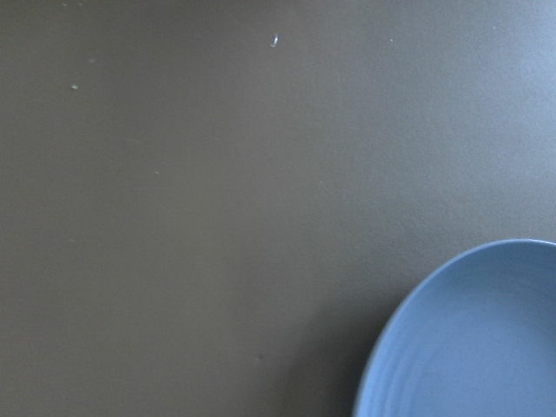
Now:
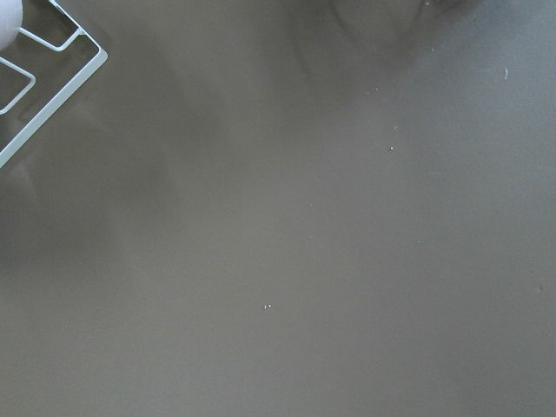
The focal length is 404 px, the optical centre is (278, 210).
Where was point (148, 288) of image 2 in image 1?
out of view
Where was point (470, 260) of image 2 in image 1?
[158, 288]
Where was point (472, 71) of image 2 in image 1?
[228, 25]
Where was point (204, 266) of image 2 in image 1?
out of view
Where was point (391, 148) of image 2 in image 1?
[76, 87]
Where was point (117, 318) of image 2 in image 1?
out of view
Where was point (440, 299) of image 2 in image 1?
[87, 347]
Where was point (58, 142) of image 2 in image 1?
out of view
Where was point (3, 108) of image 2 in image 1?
out of view
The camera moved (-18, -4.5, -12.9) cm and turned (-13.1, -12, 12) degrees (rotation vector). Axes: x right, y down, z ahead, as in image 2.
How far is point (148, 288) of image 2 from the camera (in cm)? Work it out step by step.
Same point in image 1: out of view, so can't triangulate
Depth ≈ 35.0 cm
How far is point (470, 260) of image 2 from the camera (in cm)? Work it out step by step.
Same point in image 1: (158, 288)
Lens distortion: small
With the camera's turn undone = (158, 288) rotated by (13.1, 12, -12) degrees = (255, 207)
Shift in x = 255 - 470 = -215 px
Pixels from centre = 255 - 278 = -23 px
Depth = (focal length · move right - pixels from centre · move ahead) / shift = (404 · (-18) - (-23) · (-12.9)) / (-215) = (-7272 - 296.7) / (-215) = -7568.7 / (-215) = 35.2 cm
